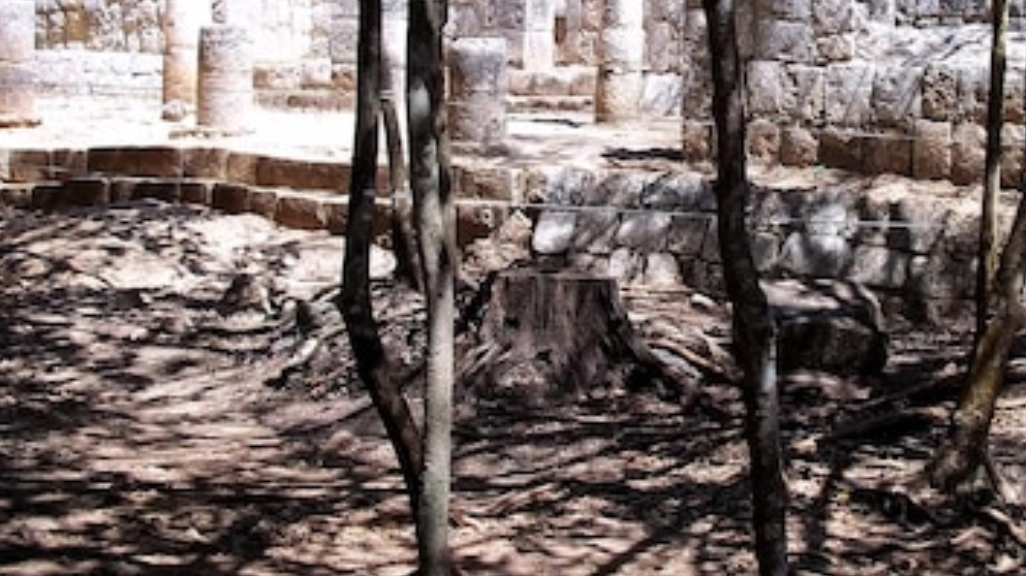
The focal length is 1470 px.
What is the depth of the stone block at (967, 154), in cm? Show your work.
Edge pixels: (969, 122), (966, 186)
Real span ≈ 35.7 cm
Span in the image = √((969 − 966)² + (186 − 122)²) = 64 px
Depth = focal length × real span / span in the image = 1470 × 35.7 / 64 = 820.0 cm
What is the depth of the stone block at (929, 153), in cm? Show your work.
Edge pixels: (930, 120), (930, 180)
Real span ≈ 33.9 cm
Span in the image = 180 − 120 = 60 px
Depth = focal length × real span / span in the image = 1470 × 33.9 / 60 = 830.5 cm
